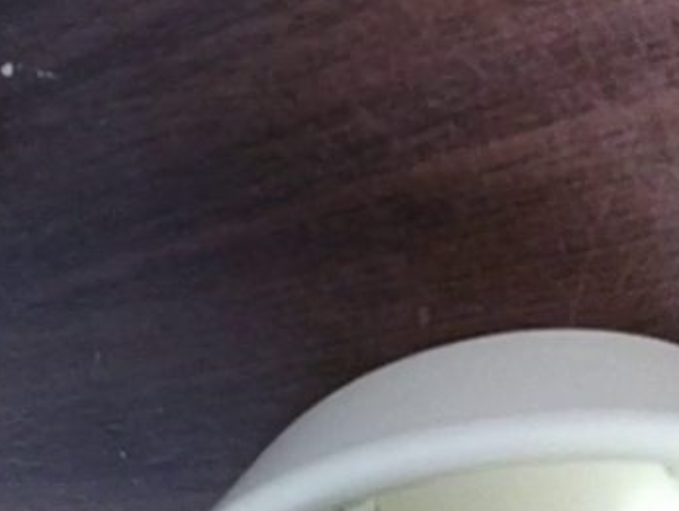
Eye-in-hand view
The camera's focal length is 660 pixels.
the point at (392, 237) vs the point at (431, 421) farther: the point at (392, 237)
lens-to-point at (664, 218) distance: 4 inches
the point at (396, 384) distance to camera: 3 inches
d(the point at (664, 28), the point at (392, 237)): 2 inches
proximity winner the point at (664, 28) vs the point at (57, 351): the point at (664, 28)
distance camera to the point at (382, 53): 4 inches
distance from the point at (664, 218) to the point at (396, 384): 2 inches
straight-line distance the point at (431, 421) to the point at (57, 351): 3 inches
